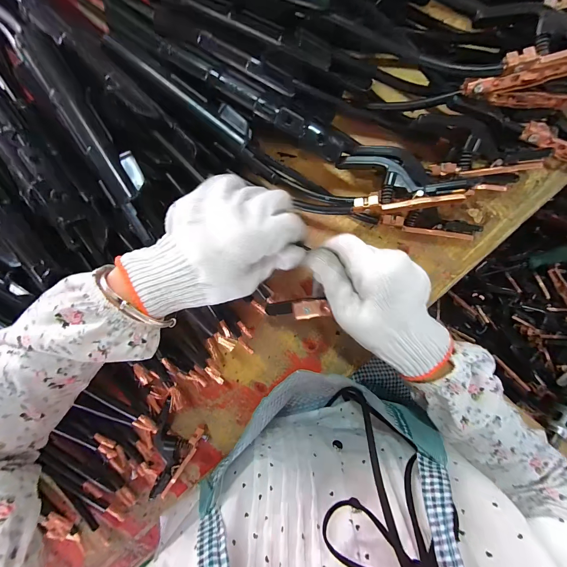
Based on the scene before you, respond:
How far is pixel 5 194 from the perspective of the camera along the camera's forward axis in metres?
0.242

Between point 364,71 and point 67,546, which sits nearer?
point 364,71

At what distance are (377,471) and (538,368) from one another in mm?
485

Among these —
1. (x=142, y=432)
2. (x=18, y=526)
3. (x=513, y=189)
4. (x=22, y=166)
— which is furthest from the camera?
(x=142, y=432)

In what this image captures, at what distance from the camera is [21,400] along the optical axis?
0.640ft

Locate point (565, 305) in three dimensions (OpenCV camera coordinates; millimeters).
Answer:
(457, 36, 473)

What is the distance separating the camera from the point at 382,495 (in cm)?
18.9

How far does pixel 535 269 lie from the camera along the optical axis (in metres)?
0.504

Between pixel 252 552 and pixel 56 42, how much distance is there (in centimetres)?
42.4

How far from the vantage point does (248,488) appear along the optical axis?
22.4 centimetres

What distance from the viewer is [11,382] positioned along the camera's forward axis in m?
0.193

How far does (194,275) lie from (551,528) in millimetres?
304

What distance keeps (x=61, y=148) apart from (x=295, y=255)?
0.241 meters

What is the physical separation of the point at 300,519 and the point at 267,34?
406mm

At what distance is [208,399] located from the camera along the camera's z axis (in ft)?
1.139

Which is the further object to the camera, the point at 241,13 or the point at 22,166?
the point at 241,13

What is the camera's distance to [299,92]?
0.279 meters

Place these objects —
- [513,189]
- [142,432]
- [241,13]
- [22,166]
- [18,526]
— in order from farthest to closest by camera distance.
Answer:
[142,432] > [513,189] > [241,13] > [22,166] > [18,526]

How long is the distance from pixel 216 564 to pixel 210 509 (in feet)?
0.127

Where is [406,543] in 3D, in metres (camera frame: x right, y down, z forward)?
(0.083, 0.176, 0.197)

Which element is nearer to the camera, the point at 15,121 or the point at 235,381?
the point at 15,121

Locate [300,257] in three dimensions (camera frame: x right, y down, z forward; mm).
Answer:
(14, -21, 238)

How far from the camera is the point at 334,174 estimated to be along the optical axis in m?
0.327
